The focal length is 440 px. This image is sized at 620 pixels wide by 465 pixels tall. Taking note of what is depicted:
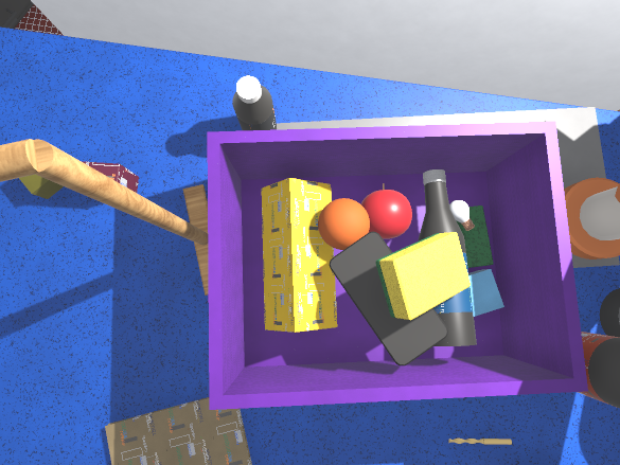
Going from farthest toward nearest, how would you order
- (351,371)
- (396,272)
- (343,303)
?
(343,303) → (351,371) → (396,272)

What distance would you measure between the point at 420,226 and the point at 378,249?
0.481 feet

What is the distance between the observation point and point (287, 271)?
55.7 centimetres

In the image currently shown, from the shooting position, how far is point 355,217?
0.54m

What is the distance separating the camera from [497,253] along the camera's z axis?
639mm

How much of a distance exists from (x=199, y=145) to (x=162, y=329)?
278mm

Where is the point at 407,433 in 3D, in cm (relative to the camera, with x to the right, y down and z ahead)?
(13.7, 28.3, 62.1)

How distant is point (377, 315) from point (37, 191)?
19.67 inches

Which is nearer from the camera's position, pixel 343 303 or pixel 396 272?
pixel 396 272

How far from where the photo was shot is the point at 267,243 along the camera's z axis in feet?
1.96

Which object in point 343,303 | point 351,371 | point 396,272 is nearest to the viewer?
point 396,272

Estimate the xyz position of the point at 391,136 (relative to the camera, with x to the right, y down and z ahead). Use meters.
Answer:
(0.093, -0.110, 0.499)

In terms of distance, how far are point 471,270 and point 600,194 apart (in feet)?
0.66

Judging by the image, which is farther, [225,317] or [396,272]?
[225,317]

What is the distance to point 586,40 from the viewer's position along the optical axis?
1.00 meters

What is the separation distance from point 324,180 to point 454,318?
0.886 ft

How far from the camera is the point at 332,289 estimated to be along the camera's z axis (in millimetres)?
586

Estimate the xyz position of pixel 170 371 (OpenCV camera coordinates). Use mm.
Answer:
(-198, 196, 629)

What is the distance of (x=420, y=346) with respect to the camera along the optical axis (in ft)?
1.68

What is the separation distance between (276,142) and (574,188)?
44.6 cm

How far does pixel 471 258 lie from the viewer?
616 millimetres

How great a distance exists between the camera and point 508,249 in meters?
0.61
